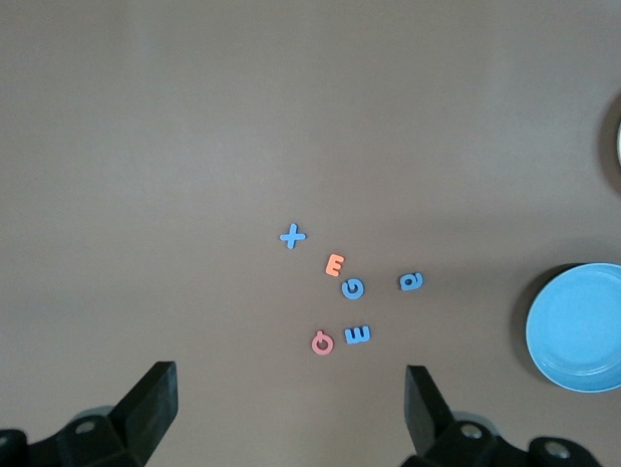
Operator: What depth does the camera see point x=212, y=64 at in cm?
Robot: about 57.5 cm
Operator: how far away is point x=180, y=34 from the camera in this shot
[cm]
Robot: about 57.3 cm
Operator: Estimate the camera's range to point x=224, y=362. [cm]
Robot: about 62.4 cm
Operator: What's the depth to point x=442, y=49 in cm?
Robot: about 55.7 cm
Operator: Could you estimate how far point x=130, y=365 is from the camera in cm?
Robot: about 63.2 cm
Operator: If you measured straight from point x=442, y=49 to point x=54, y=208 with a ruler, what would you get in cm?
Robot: about 63.6 cm
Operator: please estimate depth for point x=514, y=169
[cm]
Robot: about 56.9 cm
